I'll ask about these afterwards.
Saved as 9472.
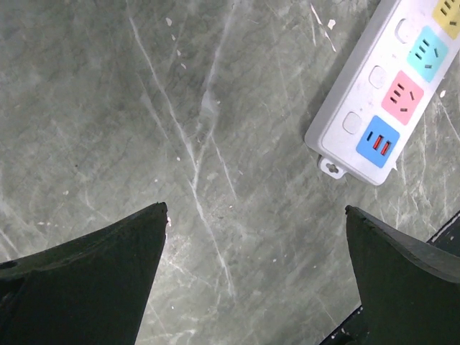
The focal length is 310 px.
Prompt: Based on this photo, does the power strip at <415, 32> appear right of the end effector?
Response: Yes.

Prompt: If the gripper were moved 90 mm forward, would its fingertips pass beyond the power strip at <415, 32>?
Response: No.

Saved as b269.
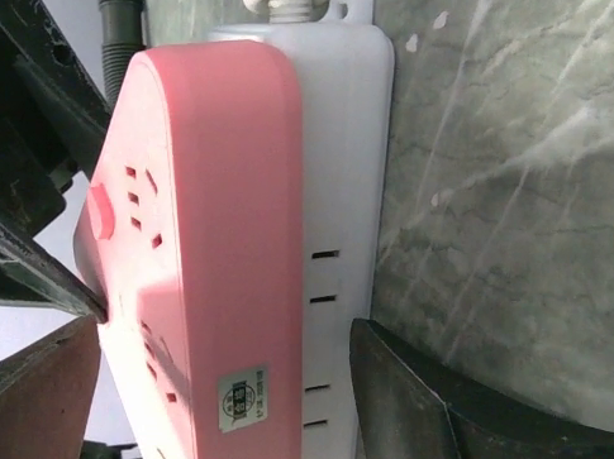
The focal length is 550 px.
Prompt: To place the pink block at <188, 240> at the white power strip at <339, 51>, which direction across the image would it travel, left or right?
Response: right

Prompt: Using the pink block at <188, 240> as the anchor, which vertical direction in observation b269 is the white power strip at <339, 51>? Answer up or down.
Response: up

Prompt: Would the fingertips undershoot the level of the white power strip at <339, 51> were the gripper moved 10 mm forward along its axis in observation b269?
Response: Yes.

